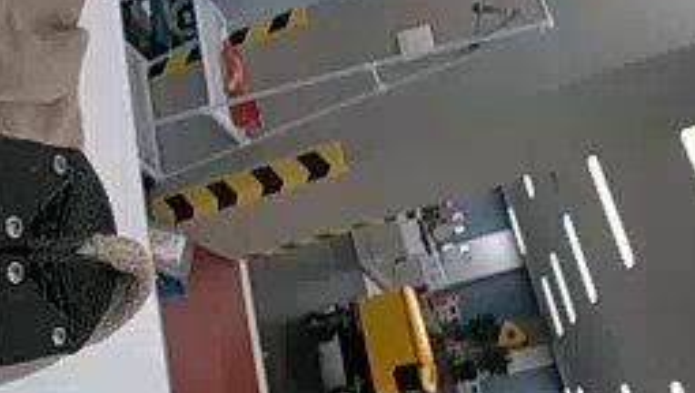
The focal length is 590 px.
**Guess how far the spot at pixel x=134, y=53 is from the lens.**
Approximately 2397 millimetres.

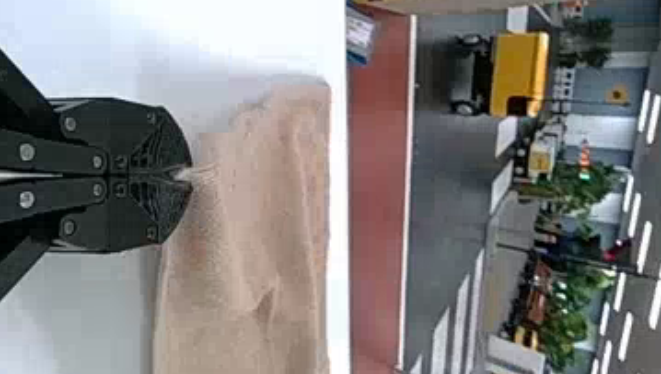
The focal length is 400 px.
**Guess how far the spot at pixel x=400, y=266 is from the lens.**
Approximately 3242 millimetres.

